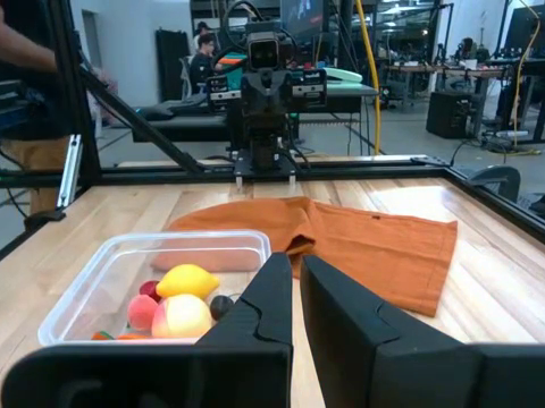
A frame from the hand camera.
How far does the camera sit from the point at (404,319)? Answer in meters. Estimated at 0.070 meters.
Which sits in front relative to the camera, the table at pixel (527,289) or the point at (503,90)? The table at pixel (527,289) is the nearer one.
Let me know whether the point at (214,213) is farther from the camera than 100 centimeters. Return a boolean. False
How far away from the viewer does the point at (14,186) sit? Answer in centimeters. About 71.8 centimeters.
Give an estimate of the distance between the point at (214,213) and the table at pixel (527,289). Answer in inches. Looks like 15.6 inches.
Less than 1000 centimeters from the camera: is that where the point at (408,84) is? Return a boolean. True
